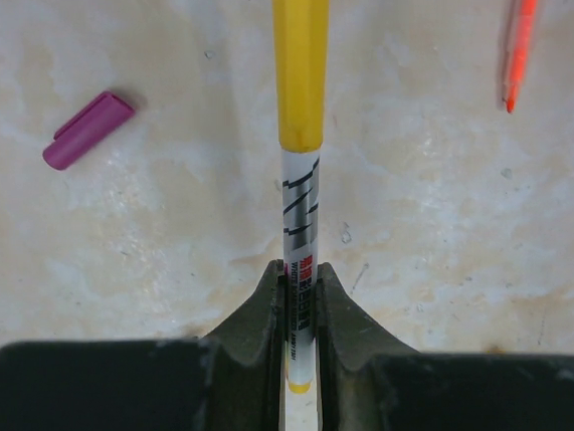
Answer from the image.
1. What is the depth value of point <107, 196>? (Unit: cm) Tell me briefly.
Looks like 18.1 centimetres.
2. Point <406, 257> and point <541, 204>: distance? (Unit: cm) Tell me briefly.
Just about 6.8 centimetres.
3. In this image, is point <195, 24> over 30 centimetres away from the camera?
nope
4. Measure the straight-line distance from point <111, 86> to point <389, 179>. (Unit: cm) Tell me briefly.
About 12.6 centimetres apart.
